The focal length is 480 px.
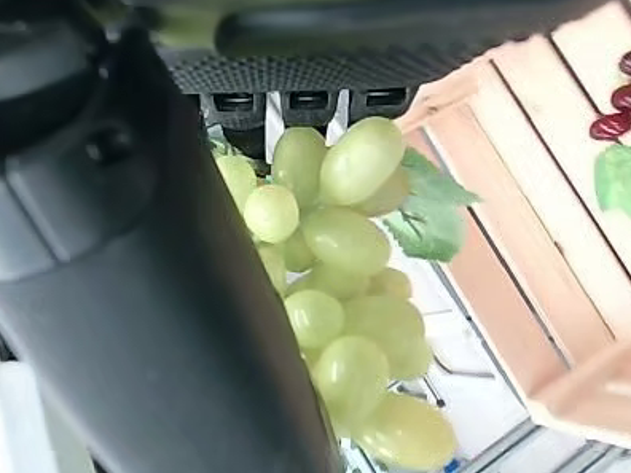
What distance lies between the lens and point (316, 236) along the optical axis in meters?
0.122

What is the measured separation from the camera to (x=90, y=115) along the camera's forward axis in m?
0.047

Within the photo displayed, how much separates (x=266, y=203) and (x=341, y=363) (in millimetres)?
42

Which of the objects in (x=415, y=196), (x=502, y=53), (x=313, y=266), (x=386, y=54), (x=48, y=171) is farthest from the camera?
(x=502, y=53)

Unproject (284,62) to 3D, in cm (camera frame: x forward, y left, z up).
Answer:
(7.3, 0.5, 2.6)

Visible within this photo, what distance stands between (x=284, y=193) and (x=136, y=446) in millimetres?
71

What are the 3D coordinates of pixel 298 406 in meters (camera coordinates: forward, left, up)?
(0.078, 0.003, -0.027)

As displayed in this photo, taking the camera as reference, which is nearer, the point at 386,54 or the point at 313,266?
the point at 386,54

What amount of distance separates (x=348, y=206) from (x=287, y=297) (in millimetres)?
28

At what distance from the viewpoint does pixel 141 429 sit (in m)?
0.064

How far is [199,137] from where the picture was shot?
2.32 inches

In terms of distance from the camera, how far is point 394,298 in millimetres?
130

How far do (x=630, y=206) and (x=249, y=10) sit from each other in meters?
0.392

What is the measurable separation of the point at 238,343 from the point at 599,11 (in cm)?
45.4

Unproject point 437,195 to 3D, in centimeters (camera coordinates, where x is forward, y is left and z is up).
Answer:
(22.5, -5.3, 1.9)

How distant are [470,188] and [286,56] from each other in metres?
0.515

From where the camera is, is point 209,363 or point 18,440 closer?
point 209,363

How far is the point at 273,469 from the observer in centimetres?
7.7

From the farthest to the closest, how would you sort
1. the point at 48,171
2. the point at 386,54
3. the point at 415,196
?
the point at 415,196 → the point at 386,54 → the point at 48,171

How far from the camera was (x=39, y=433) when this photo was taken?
126 millimetres

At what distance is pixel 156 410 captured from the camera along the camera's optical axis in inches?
2.47

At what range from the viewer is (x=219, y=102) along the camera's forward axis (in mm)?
114

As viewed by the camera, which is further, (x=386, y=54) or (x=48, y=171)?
(x=386, y=54)
